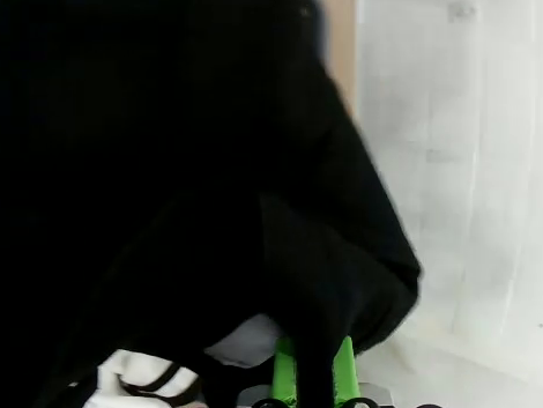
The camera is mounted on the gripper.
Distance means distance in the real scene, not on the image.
Q: Any idea how far the point at 462,258 is from the point at 363,61?
A: 2.9 ft.
Q: Does the point at 535,121 appear deeper in the image than the point at 462,258? Write 1 for yes and 0 for no.
A: 0
Q: Straight-line distance, the point at 428,254 to the point at 460,279?
A: 0.5 ft.
Q: Range to the point at 449,332?
A: 4.7 ft.
